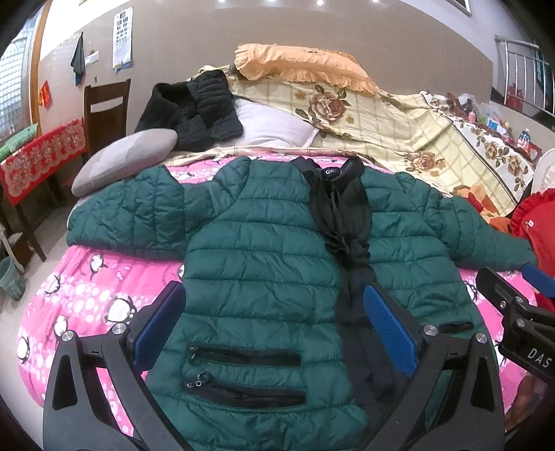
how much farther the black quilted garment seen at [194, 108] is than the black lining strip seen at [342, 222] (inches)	15.7
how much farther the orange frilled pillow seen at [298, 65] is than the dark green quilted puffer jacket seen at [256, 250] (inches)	18.5
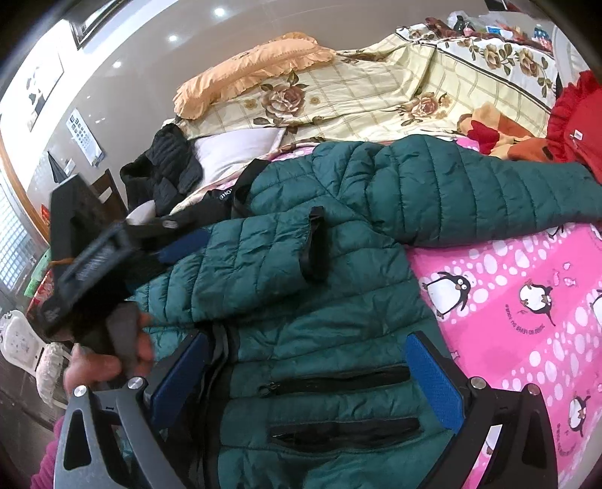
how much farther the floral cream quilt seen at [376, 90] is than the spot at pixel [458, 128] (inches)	11.9
